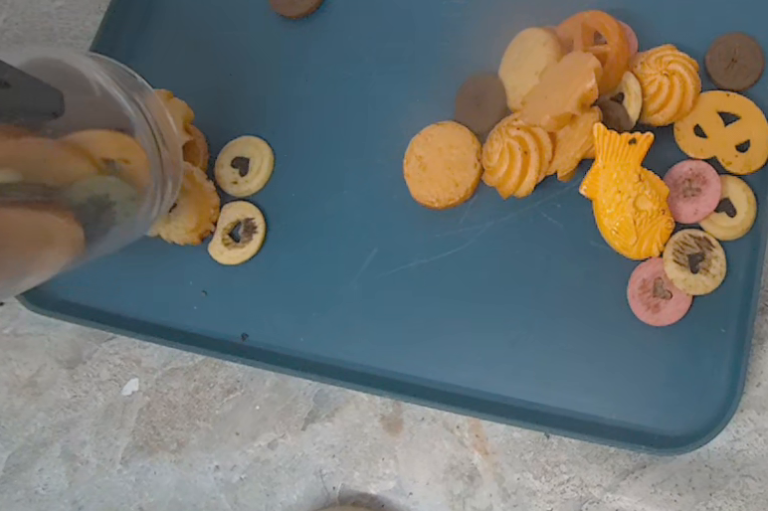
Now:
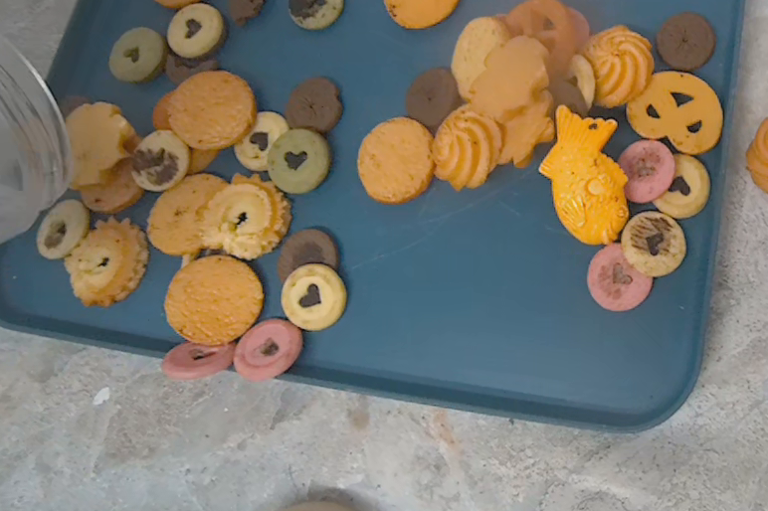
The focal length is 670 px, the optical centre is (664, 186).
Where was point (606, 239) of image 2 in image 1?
[651, 253]
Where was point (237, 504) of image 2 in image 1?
[266, 504]
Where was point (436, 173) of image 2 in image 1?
[483, 179]
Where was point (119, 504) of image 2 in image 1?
[146, 497]
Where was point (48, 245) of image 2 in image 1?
hidden
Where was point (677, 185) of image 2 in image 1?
[723, 207]
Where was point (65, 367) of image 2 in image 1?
[94, 355]
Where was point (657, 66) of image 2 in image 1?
[705, 85]
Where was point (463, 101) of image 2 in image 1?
[512, 110]
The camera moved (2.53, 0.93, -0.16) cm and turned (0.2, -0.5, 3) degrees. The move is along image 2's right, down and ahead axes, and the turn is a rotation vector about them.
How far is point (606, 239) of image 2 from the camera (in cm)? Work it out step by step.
Match in image 1: (651, 253)
Lens distortion: small
With the camera's turn undone = (651, 253) rotated by (-0.2, 0.5, -3) degrees = (660, 256)
Shift in x = 660 - 606 = 54 px
Pixels from centre = 660 - 664 = -4 px
Depth = (focal length × move right - pixels from centre × move ahead) / shift = (670 × 2.53 - (-4) × (-0.16)) / 54 = (1695.1 - 0.64) / 54 = 1694.46 / 54 = 31.4 cm
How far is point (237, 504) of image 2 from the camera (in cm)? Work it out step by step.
Match in image 1: (266, 504)
Lens distortion: small, but non-square pixels can throw off triangulation
Estimated depth ≈ 31.9 cm
